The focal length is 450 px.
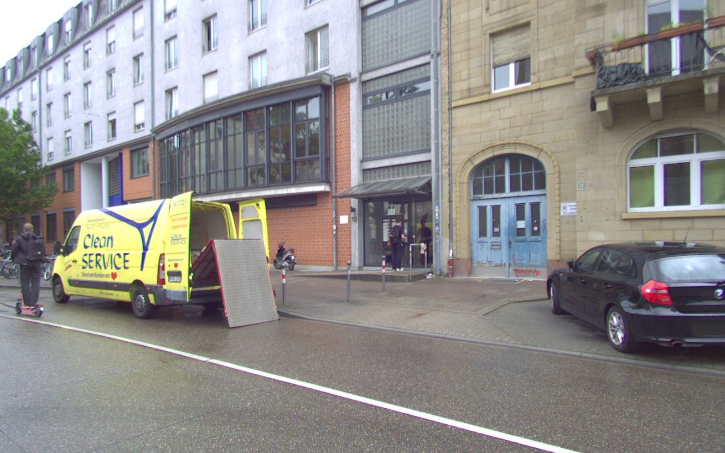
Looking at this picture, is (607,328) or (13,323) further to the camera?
(13,323)

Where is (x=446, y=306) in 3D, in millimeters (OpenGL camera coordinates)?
(1798, -1684, -9892)

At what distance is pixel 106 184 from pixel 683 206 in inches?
1242

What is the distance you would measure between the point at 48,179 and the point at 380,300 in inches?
1287

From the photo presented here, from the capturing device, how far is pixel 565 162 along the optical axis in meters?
12.9

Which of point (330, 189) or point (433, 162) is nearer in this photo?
point (433, 162)

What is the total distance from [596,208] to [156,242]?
34.8ft

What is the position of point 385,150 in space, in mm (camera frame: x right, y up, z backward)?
(798, 2698, -16818)

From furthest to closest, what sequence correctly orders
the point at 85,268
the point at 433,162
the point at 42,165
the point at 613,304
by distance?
1. the point at 42,165
2. the point at 433,162
3. the point at 85,268
4. the point at 613,304

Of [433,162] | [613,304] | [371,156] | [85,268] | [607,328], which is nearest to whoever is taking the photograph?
[613,304]

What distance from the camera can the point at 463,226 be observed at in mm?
14608

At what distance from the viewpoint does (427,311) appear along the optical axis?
9.41 m

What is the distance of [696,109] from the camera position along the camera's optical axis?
10983 mm

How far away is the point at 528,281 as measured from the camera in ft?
43.3

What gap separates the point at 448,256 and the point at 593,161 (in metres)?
4.87

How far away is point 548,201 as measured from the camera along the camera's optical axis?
1317cm

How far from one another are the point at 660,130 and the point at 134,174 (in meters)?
26.9

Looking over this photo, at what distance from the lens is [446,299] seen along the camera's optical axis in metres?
10.8

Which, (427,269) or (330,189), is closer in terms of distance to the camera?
(427,269)

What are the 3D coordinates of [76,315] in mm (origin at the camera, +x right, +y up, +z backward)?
(-6329, -1905, -9611)

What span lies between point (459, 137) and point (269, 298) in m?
8.59

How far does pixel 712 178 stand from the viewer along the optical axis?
440 inches

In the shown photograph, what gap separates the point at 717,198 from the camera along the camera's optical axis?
11.1m
